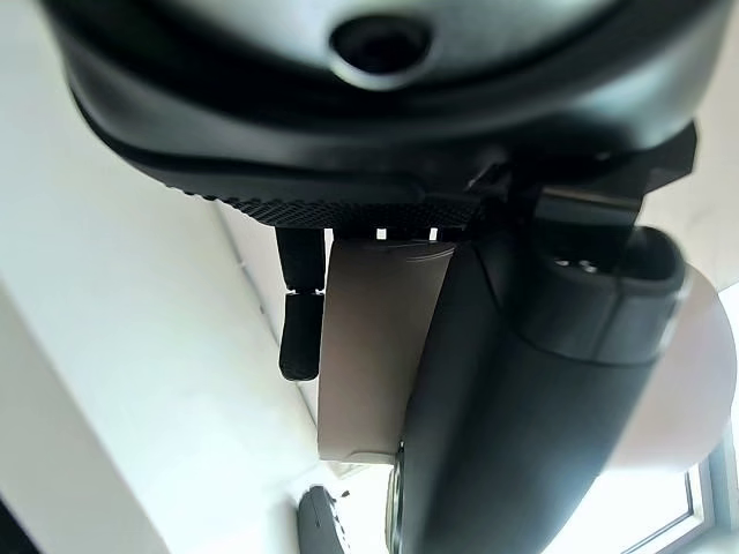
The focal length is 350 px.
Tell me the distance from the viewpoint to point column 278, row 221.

3.8 inches.

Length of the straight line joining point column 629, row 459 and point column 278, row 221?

4.5 inches.

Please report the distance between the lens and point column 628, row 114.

1.8 inches.

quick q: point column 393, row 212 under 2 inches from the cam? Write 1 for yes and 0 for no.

0

